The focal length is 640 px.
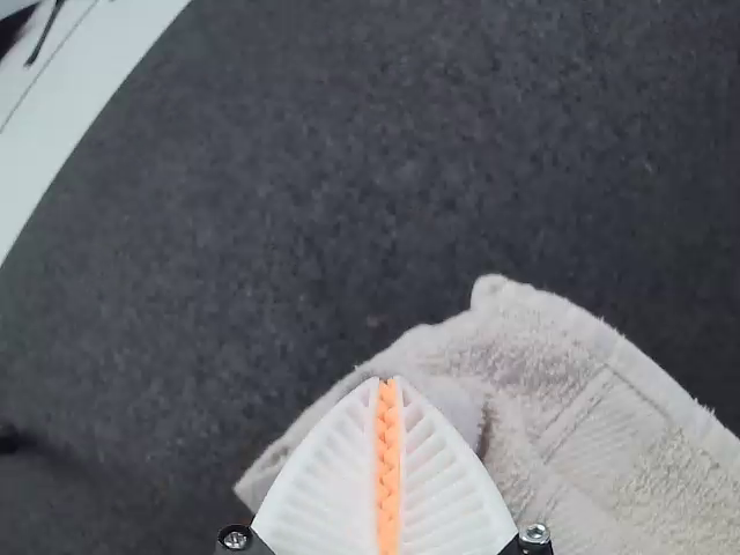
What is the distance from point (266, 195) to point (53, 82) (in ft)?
1.38

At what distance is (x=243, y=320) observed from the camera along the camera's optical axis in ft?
0.93

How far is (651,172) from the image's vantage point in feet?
0.71

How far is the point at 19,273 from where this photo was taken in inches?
16.15

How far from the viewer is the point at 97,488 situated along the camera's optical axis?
29.1 cm

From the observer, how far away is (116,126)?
41.7 cm

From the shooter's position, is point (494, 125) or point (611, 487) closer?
point (611, 487)

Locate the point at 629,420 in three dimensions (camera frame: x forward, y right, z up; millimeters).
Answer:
(181, 78, -40)

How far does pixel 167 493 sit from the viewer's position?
0.27 m

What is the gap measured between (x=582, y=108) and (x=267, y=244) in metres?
0.15

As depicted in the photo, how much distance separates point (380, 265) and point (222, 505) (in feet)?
0.41

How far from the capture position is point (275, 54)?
1.167 ft

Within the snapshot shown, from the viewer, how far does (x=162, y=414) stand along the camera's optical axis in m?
0.29

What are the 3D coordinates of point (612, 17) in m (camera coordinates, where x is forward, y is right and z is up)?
(0.257, 0.111, 0.130)

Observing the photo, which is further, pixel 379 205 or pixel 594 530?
pixel 379 205

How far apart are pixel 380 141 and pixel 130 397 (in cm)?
17.9

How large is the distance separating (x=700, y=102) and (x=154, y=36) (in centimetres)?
42.7

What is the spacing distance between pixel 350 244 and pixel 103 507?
0.614 ft

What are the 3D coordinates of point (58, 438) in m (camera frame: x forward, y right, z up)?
(0.316, -0.185, -0.085)

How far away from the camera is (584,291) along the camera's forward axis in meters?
0.21

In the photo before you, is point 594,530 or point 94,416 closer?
point 594,530
